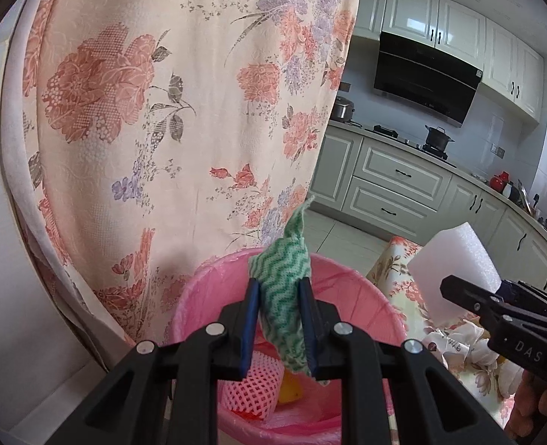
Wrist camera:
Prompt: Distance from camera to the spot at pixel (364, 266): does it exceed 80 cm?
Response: Yes

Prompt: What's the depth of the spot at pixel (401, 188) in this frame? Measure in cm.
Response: I'd estimate 154.9 cm.

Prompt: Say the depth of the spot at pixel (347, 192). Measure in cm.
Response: Roughly 177.6 cm.

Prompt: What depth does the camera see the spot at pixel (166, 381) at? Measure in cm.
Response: The depth is 6.2 cm.

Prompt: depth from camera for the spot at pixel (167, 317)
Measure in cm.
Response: I'd say 29.8 cm.

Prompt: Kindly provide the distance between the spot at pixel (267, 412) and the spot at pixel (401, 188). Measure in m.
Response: Approximately 1.720 m.

